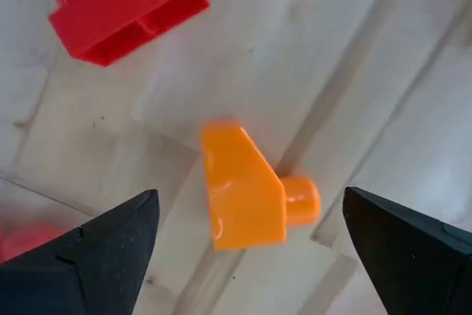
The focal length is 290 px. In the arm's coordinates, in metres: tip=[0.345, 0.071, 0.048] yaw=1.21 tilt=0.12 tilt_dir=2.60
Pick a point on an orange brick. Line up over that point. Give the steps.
Orange brick: pixel (246, 194)
Where the gripper would land: (253, 179)
Error right in the image: about -0.003 m
Error up in the image: about -0.008 m
Image right, in the arm's axes = (cos(yaw), sin(yaw)) = (cos(1.21), sin(1.21)) = (0.353, 0.936)
Image up, in the arm's axes = (-sin(yaw), cos(yaw)) = (-0.936, 0.353)
Move = error right * image right + error up * image up = -0.003 * (0.353, 0.936) + (-0.008) * (-0.936, 0.353) = (0.006, -0.006) m
New position = tip + move = (0.345, 0.071) + (0.006, -0.006) = (0.351, 0.065) m
Distance to move = sqrt(0.006^2 + (-0.006)^2) = 0.008 m
Lined up before the move (within 0.02 m)? 0.008 < 0.02, so yes
